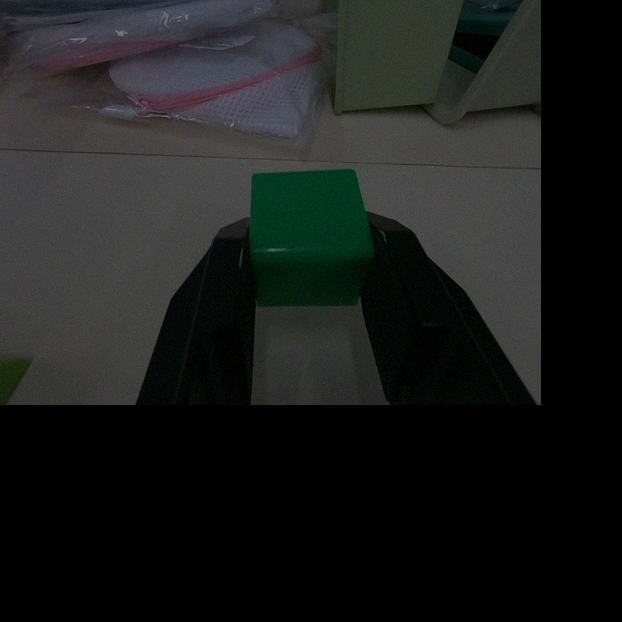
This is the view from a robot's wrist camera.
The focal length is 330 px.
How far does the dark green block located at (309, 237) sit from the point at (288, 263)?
0.8 cm.
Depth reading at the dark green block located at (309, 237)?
7.5 cm.
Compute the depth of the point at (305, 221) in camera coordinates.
7.8 cm.
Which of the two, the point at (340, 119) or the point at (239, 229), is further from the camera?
The point at (340, 119).
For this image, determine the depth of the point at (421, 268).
6.3 cm.
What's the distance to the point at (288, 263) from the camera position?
7.4 cm.
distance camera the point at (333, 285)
8.0 cm.
